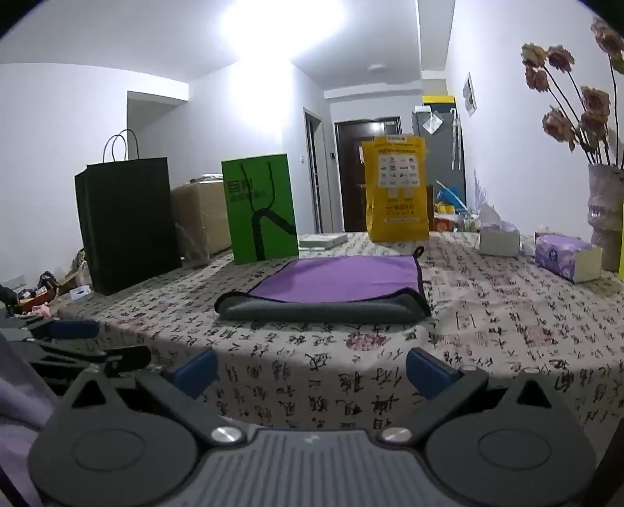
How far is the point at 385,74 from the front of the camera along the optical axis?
3583 millimetres

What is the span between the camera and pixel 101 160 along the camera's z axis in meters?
2.13

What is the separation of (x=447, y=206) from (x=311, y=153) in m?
2.19

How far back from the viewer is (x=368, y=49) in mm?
2769

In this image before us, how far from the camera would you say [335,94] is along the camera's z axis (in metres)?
4.31

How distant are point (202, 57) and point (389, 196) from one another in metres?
3.33

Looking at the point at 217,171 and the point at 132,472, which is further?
the point at 217,171

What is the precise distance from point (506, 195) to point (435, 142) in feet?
5.67

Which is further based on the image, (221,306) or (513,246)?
(513,246)

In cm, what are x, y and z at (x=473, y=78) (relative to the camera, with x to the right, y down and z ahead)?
(128.5, -163.6, 165.4)

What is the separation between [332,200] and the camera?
15.595 feet

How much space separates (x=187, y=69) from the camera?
104.49 inches

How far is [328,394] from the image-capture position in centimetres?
27.7

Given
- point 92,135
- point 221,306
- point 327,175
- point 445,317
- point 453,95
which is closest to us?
point 445,317

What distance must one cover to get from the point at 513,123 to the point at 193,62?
3.40m

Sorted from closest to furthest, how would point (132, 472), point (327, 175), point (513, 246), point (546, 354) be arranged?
point (132, 472) < point (546, 354) < point (513, 246) < point (327, 175)

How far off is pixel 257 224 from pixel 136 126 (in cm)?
423.2

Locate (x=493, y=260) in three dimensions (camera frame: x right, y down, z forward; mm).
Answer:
(395, -44, 552)

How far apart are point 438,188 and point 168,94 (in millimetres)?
3513

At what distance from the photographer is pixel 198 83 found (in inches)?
118.48

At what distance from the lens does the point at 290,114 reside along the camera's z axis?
318.0 cm

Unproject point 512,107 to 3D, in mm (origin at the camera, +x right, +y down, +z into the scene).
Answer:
(1066, -933, 1082)

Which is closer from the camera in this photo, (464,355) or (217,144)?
(464,355)
